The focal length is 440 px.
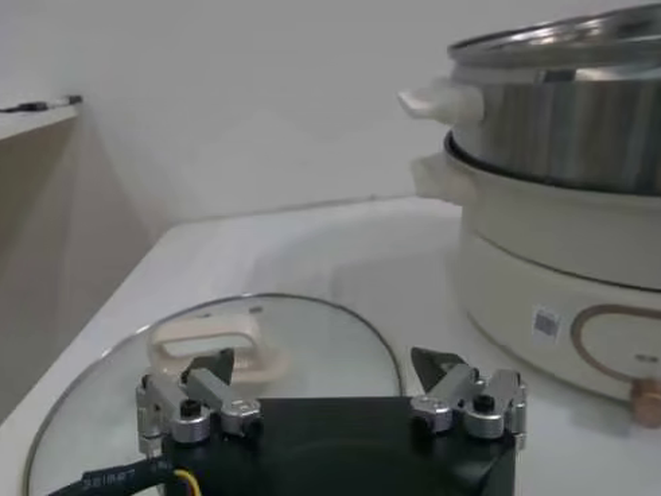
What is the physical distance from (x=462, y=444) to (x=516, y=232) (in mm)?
182

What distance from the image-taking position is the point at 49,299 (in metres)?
0.772

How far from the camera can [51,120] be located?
1.884 ft

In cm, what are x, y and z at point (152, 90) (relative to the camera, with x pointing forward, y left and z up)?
(62.9, 26.0, 22.9)

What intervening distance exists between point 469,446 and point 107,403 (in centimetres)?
30.7

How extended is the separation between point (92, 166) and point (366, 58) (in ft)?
1.477

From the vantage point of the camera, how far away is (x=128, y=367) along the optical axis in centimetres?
38.7

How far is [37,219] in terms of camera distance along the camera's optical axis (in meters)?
0.708

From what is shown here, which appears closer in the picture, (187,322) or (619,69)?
(619,69)

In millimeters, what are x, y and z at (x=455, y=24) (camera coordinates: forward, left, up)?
(590, -162, 291)

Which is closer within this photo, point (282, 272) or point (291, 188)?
point (282, 272)

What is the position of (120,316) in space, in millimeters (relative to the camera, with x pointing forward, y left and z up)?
(475, 234, -76)

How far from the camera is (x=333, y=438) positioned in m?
0.147

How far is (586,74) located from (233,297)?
1.196 ft

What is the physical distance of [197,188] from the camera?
68.9cm

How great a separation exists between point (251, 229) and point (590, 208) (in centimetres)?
47.8

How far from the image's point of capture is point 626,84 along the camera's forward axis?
0.214 m

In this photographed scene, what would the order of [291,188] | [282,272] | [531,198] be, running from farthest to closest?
1. [291,188]
2. [282,272]
3. [531,198]

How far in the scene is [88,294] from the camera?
76.7 centimetres

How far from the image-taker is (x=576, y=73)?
0.747 feet

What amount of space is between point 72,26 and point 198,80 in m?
0.189

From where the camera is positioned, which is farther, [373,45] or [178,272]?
[373,45]

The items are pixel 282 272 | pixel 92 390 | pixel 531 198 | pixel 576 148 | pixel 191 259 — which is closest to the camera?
pixel 576 148
